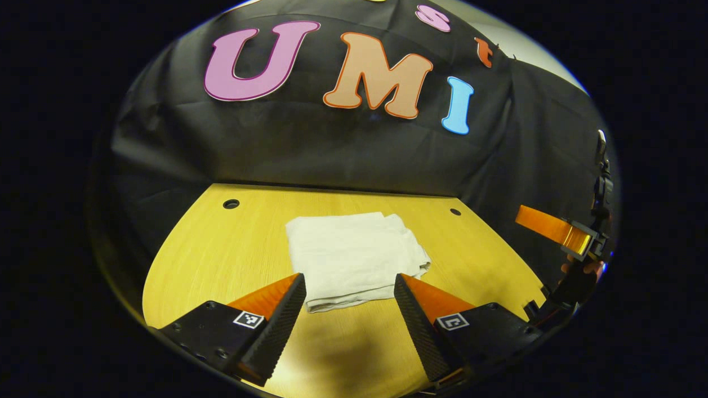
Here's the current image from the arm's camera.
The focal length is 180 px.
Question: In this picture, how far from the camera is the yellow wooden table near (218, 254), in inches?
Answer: About 11.5 in

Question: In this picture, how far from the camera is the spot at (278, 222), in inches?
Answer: About 16.9 in

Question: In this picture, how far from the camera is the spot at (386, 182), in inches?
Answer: About 24.1 in

